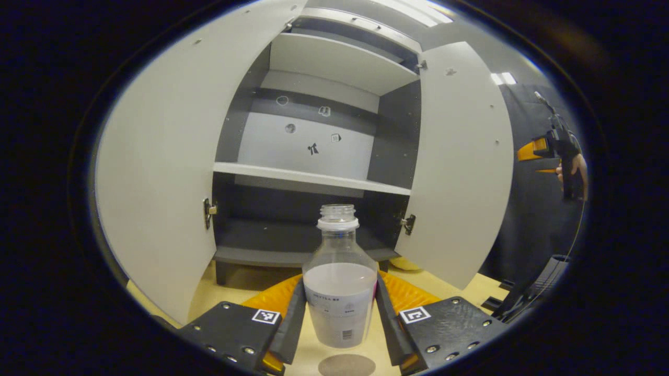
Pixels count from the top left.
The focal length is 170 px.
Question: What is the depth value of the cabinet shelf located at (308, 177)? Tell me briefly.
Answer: The depth is 304 millimeters.

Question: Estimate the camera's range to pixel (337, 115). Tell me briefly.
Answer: It's 579 millimeters away.

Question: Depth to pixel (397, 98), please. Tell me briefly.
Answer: Maybe 521 millimeters.

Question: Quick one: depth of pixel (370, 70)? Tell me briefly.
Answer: Roughly 443 millimeters.

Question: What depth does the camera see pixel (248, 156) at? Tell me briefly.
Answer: 502 millimeters.

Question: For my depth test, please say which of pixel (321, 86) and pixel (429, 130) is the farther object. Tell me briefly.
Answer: Pixel (321, 86) is further.

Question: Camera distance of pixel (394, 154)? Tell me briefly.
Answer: Maybe 525 millimeters.

